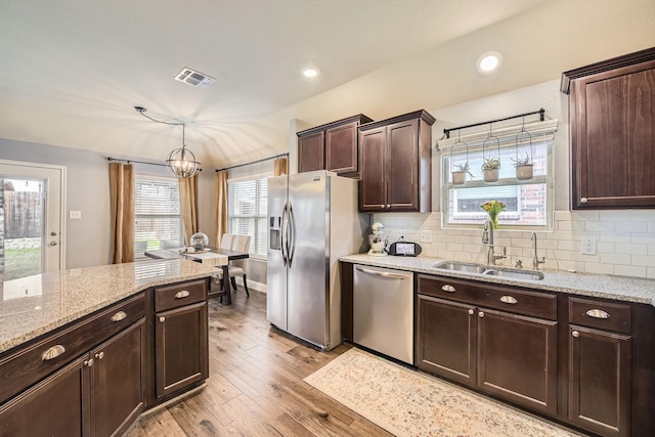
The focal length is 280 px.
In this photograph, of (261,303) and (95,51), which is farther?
(261,303)

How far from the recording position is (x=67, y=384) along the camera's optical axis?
123 centimetres

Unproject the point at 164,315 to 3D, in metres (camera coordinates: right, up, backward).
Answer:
(-1.10, -0.65, -1.86)

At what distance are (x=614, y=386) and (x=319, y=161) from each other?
9.90 ft

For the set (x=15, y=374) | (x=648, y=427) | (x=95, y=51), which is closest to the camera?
(x=15, y=374)

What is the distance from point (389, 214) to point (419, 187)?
62cm

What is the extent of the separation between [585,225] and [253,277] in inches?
183

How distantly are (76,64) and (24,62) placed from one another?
1.47ft

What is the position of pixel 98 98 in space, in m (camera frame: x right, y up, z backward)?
(-2.69, 1.41, -3.25)

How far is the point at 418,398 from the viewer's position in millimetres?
2061

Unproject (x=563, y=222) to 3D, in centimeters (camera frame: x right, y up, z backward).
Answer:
(197, -3, -230)

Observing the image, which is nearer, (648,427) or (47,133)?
(648,427)

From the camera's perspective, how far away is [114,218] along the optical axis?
464cm

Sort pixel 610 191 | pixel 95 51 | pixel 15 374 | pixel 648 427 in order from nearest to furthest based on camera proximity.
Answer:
1. pixel 15 374
2. pixel 648 427
3. pixel 610 191
4. pixel 95 51

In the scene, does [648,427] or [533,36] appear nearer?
[648,427]

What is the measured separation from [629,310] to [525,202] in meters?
1.15

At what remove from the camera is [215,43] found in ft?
7.41

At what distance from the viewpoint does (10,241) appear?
3.72 metres

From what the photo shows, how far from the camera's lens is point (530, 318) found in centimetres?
186

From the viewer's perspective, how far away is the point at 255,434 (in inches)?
67.7

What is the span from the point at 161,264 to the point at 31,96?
2.77 metres

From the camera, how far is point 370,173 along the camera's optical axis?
3.02 m

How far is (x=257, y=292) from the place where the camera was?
4.91 m
